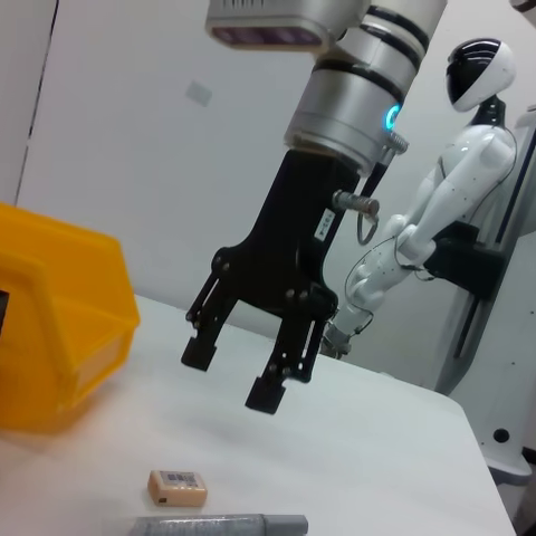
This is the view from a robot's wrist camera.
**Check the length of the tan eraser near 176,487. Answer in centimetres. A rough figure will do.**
4 centimetres.

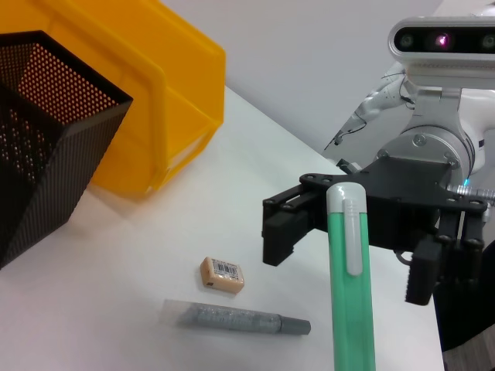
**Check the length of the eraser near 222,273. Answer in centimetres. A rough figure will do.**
4 centimetres.

